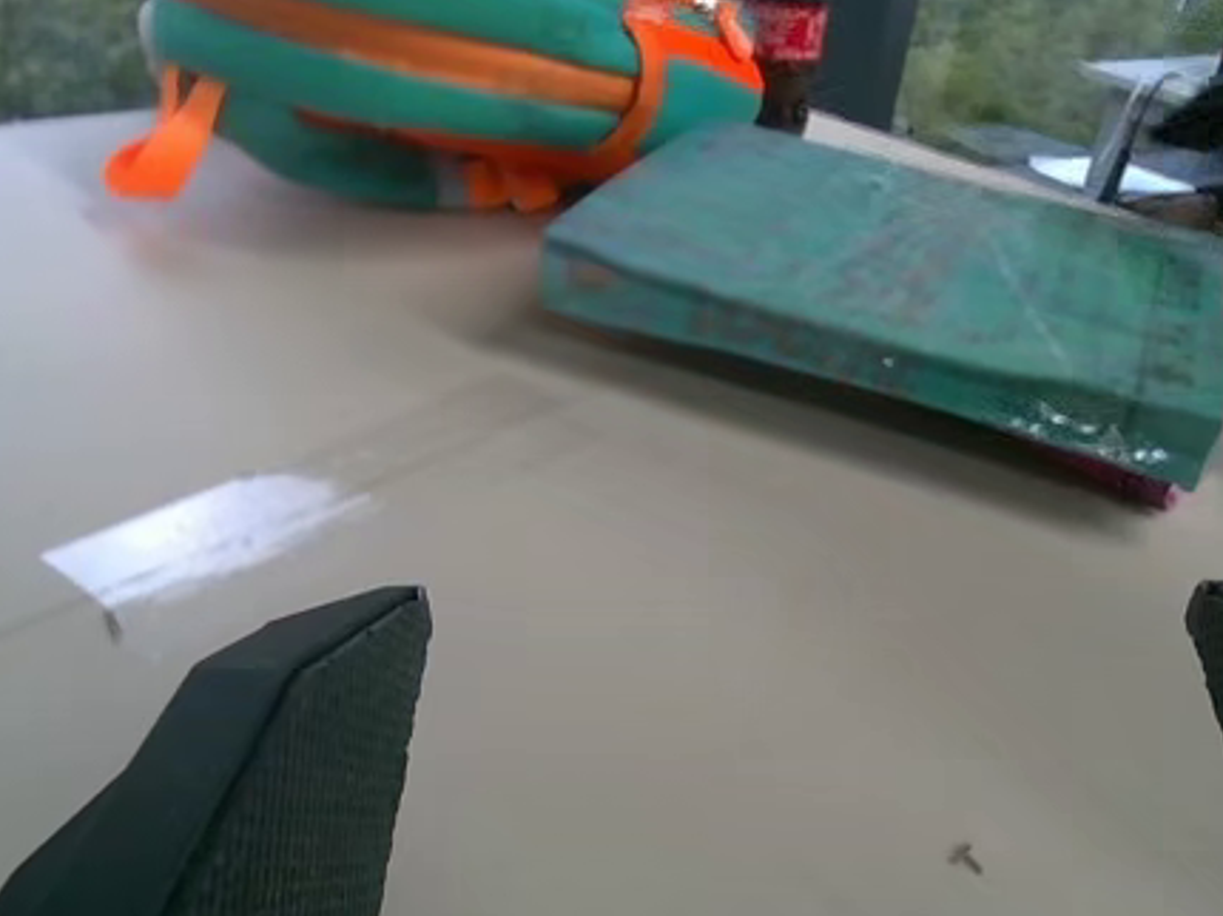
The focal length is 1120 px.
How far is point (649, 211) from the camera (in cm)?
41.3
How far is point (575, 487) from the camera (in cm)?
34.4
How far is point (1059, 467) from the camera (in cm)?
41.0
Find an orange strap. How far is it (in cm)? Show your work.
Location: (155, 163)
Endpoints: (131, 196), (206, 79)
Apparent size = √((206 − 131)² + (196 − 79)²) = 139 px
Physical size ≈ 5.9 cm
Distance = focal length × physical size / apparent size = 1120 × 5.9 / 139 = 47.5 cm
